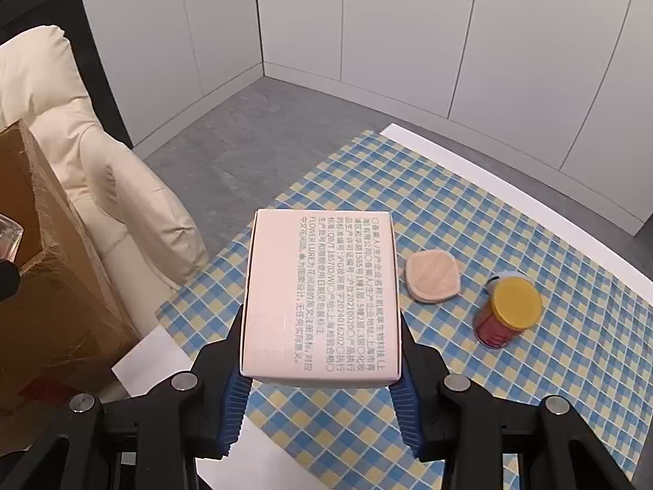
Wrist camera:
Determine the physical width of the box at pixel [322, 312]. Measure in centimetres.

approximately 4.2 centimetres

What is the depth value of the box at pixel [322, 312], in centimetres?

approximately 9.1 centimetres

